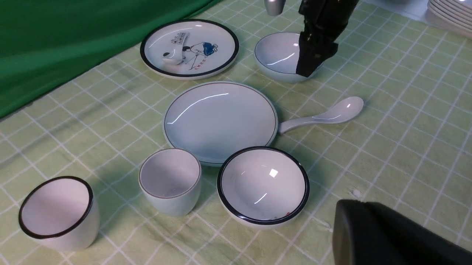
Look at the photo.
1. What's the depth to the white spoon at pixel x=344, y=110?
about 53.2 cm
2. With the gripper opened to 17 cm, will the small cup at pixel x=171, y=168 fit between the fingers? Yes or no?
yes
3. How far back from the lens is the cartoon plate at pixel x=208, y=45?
about 66.9 cm
